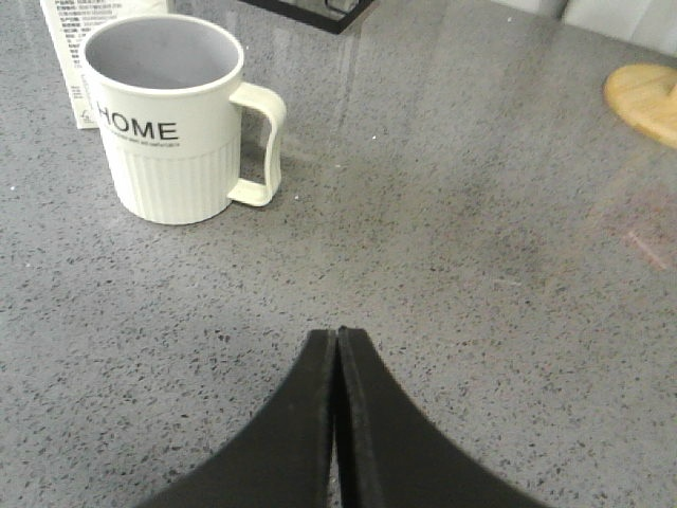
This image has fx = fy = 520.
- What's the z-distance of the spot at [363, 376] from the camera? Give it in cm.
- roughly 9.0 cm
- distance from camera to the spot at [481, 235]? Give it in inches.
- roughly 13.8 in
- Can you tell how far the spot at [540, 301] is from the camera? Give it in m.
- roughly 0.318 m
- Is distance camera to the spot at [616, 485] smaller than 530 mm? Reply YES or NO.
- YES
